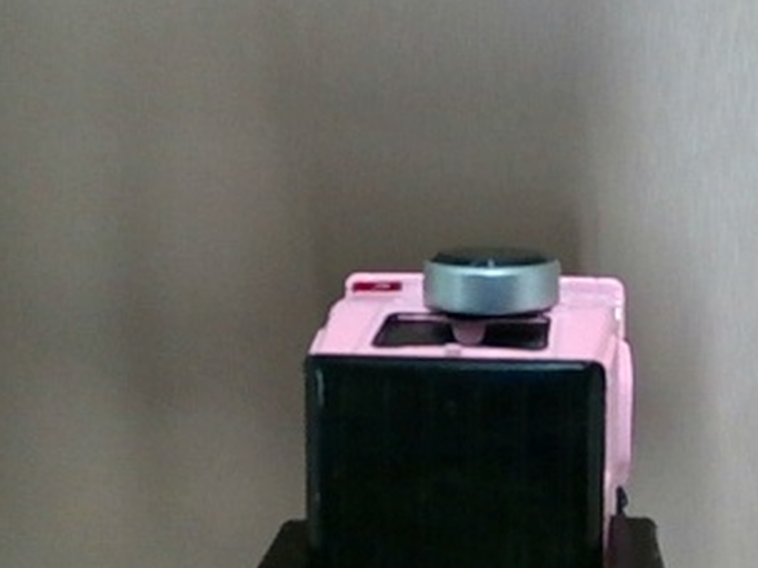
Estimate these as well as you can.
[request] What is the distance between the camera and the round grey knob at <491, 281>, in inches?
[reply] I'd estimate 5.5 in.
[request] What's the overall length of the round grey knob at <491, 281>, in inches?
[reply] Around 0.8 in long.
